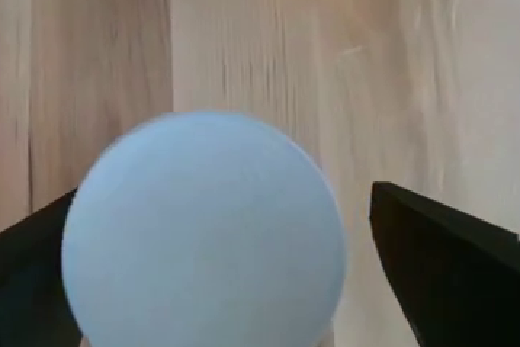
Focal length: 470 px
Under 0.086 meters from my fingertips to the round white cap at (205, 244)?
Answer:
yes
